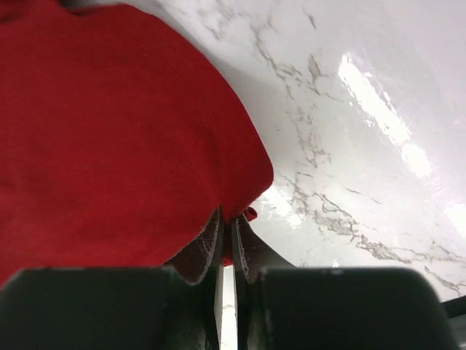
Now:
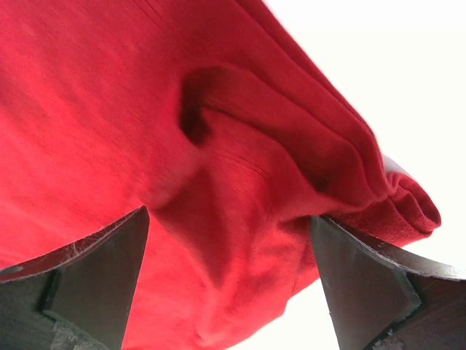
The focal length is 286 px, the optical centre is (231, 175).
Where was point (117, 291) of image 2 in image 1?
on the gripper
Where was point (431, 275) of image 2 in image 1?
on the gripper
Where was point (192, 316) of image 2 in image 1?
hidden
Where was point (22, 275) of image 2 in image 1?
on the gripper
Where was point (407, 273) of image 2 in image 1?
on the gripper
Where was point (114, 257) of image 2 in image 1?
on the gripper
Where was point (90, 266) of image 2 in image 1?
on the gripper
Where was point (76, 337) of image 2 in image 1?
on the gripper
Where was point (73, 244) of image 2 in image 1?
on the gripper
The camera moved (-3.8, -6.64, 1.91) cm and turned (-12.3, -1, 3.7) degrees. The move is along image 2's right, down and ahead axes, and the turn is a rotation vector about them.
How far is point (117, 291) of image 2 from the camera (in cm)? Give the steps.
Match in image 1: it moves with the camera, so can't triangulate
Depth ≈ 10.9 cm
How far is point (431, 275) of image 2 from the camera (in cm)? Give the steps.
Match in image 1: it moves with the camera, so can't triangulate
Depth ≈ 6.5 cm
